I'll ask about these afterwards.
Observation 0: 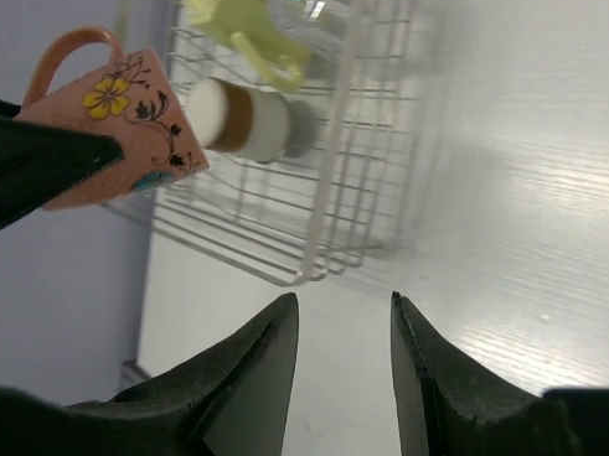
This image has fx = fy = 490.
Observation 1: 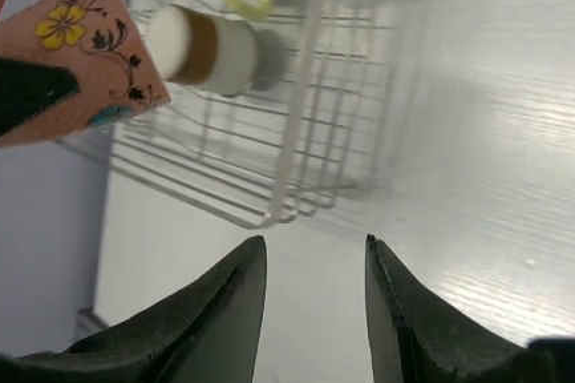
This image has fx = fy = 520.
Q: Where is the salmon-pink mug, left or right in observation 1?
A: left
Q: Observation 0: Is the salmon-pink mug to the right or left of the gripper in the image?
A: left
